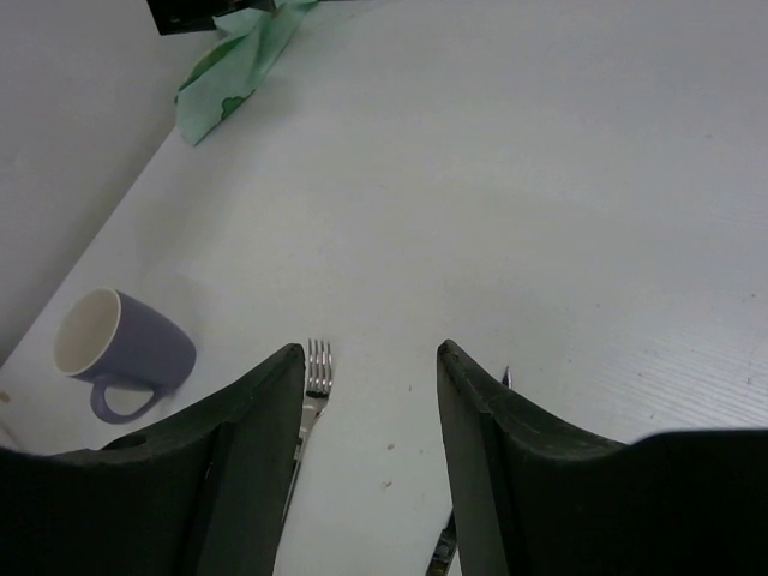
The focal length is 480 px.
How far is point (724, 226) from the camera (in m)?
0.334
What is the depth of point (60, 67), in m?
0.581
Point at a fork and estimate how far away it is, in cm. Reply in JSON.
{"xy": [318, 384], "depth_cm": 40.9}
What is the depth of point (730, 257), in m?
0.324
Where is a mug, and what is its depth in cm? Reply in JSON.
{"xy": [118, 342], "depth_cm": 38.9}
